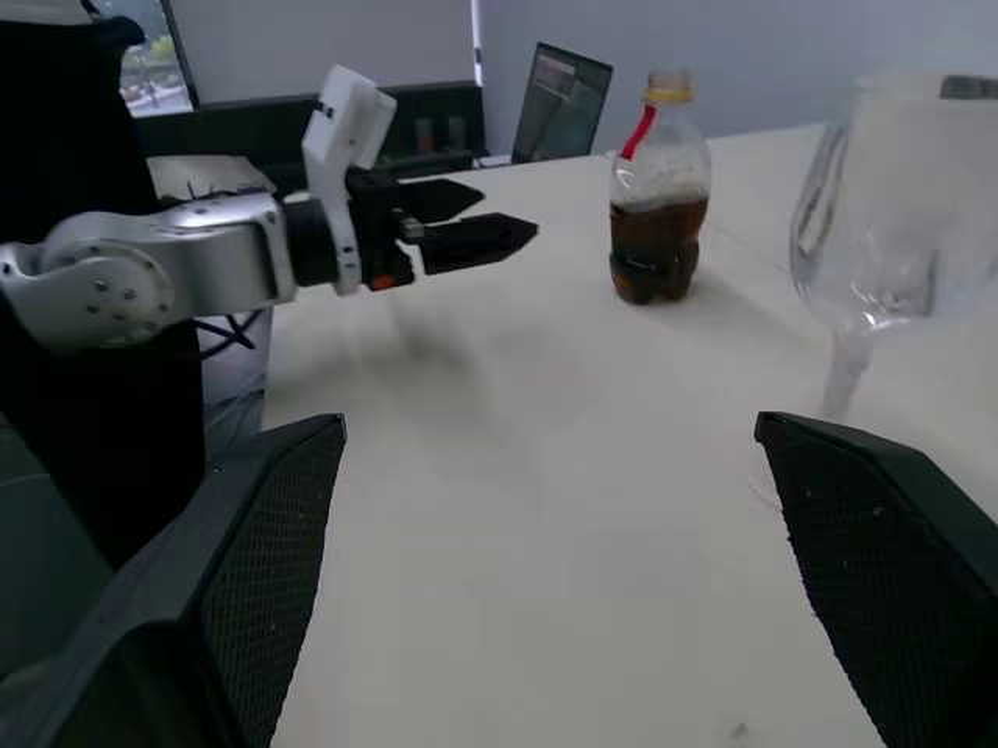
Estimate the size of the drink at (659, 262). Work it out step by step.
Real size ≈ 6.2 cm
Edge pixels: (659, 208), (659, 295)
Apparent size = 295 − 208 = 87 px
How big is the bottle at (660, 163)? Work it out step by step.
Real size ≈ 14.4 cm
Edge pixels: (655, 296), (665, 72)
Apparent size = √((665 − 655)² + (296 − 72)²) = 224 px
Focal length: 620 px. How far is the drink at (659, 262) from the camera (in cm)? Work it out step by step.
Distance from the camera = focal length × real size ÷ apparent size = 620 × 6.2 ÷ 87 = 44.2 cm
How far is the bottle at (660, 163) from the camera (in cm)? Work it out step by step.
Distance from the camera = focal length × real size ÷ apparent size = 620 × 14.4 ÷ 224 = 39.9 cm
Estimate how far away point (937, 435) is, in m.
0.32
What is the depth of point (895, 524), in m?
0.07
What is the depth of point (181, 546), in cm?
6.2
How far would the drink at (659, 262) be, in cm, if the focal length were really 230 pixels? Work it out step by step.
Distance from the camera = focal length × real size ÷ apparent size = 230 × 6.2 ÷ 87 = 16.4 cm
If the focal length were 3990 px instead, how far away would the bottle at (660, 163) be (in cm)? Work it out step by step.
Distance from the camera = focal length × real size ÷ apparent size = 3990 × 14.4 ÷ 224 = 256.5 cm
